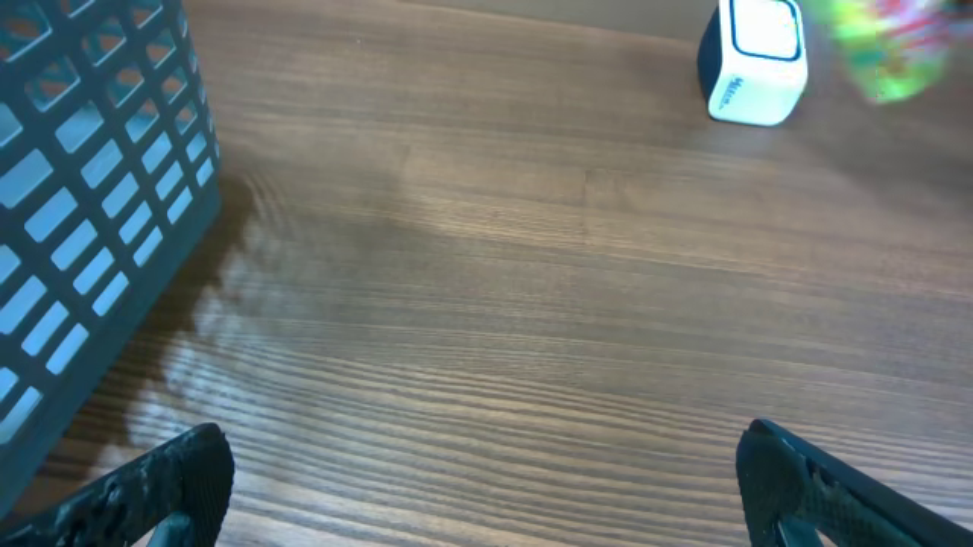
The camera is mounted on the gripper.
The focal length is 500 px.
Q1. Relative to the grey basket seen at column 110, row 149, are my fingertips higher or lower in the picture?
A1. lower

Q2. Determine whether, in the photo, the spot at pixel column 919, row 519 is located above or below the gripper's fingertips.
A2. below

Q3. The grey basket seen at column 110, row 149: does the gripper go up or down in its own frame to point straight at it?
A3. up

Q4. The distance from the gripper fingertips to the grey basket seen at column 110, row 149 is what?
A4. approximately 10.2 inches

